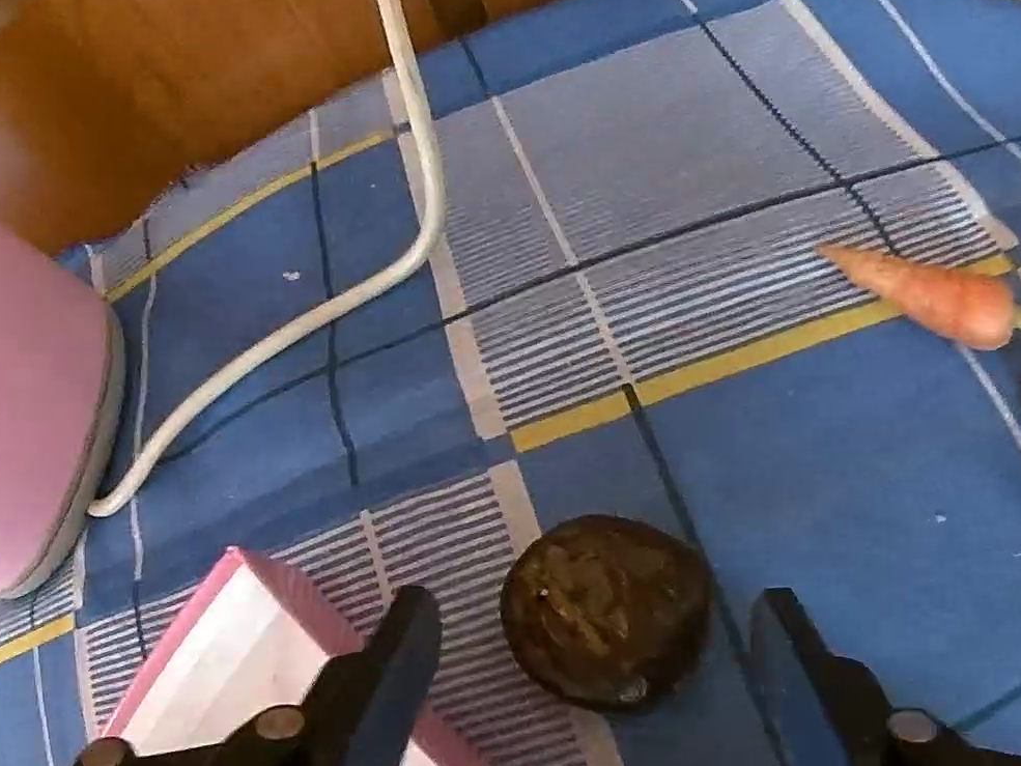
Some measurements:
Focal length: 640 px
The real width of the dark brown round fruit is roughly 0.043 m.
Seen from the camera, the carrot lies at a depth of 0.153 m.
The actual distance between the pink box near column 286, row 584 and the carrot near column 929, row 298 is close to 0.179 m.
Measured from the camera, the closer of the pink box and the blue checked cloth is the pink box.
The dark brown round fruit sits 0.123 m from the camera.
